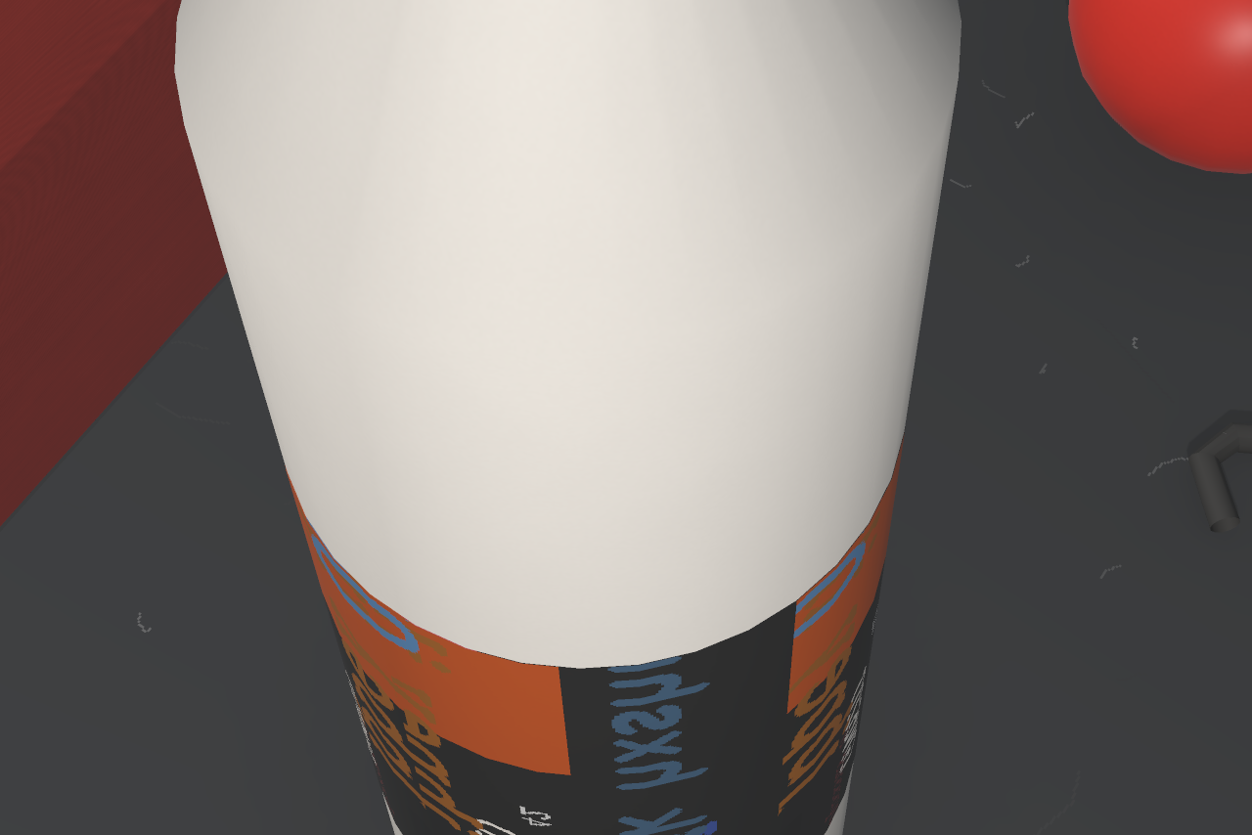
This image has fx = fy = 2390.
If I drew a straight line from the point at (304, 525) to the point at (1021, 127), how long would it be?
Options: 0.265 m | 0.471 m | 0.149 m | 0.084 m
0.265 m

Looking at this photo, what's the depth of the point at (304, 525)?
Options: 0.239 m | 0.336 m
0.336 m

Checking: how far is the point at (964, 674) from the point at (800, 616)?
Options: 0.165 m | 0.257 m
0.165 m

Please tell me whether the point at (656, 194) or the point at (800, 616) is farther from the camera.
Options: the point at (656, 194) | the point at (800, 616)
the point at (800, 616)

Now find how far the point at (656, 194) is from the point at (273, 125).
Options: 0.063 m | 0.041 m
0.041 m

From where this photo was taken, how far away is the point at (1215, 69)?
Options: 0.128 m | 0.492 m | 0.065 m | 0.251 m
0.492 m

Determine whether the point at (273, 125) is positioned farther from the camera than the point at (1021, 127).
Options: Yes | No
No

